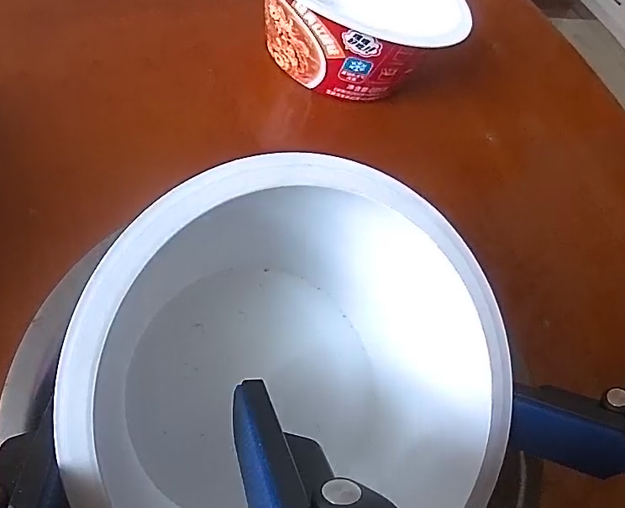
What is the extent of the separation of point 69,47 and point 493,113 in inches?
9.02

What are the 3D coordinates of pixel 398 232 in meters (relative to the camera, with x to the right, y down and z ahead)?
(0.021, -0.005, 0.125)

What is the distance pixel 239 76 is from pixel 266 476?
0.190 m

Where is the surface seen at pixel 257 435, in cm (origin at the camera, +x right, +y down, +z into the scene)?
(-1.0, 3.5, 9.7)

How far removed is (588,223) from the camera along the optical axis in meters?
0.265

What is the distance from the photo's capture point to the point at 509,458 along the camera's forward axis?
0.134 m

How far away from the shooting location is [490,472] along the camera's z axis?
0.380ft

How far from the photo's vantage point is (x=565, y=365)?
0.212 metres

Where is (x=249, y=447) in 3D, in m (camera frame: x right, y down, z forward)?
(-0.011, 0.038, 0.097)

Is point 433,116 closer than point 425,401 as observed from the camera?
No

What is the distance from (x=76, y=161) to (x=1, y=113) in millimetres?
44

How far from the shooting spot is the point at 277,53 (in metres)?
0.234

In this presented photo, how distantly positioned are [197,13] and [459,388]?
0.722 feet

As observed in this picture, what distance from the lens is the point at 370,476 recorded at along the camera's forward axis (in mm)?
139

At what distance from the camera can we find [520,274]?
0.743ft

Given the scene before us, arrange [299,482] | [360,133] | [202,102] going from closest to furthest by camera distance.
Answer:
[299,482], [202,102], [360,133]

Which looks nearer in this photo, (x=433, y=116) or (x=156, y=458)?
(x=156, y=458)

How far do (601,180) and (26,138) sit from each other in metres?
0.319

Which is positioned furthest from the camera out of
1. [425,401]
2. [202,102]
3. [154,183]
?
[202,102]

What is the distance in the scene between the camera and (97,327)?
8.7cm

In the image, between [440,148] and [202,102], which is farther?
[440,148]

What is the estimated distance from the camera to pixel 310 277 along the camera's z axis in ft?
0.476

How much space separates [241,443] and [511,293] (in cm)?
15.7
